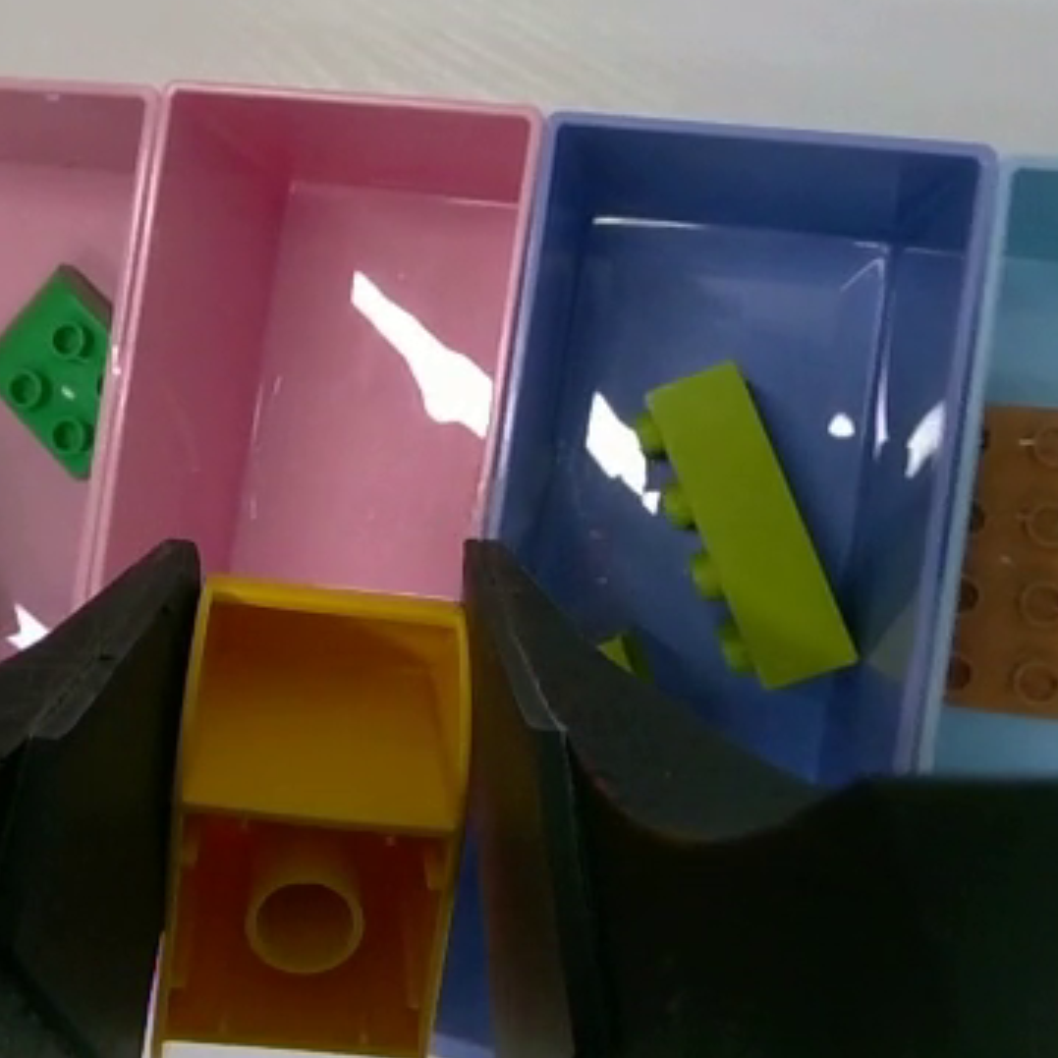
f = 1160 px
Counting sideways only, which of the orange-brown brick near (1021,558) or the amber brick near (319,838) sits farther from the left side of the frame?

The orange-brown brick

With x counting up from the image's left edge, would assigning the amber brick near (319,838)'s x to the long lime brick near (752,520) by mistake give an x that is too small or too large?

Too small

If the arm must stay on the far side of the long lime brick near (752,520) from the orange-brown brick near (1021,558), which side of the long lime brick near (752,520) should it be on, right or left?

Left

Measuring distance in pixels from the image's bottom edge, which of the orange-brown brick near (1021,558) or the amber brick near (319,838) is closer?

The amber brick

